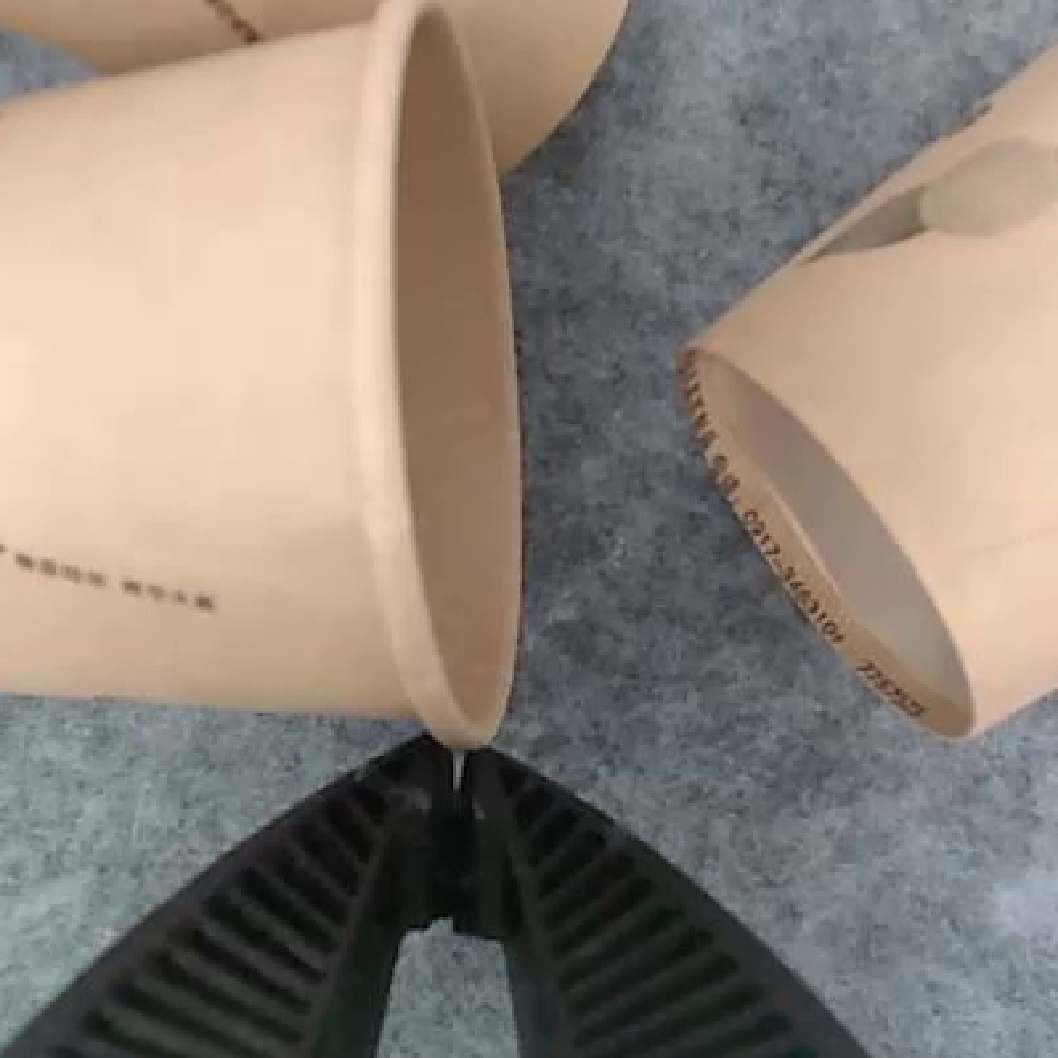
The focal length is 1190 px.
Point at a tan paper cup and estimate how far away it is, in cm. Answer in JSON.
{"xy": [536, 14], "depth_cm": 12.7}
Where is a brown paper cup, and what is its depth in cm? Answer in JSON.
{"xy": [102, 388], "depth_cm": 8.7}
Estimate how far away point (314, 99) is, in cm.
8.9
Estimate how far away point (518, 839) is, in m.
0.113
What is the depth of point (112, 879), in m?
0.149
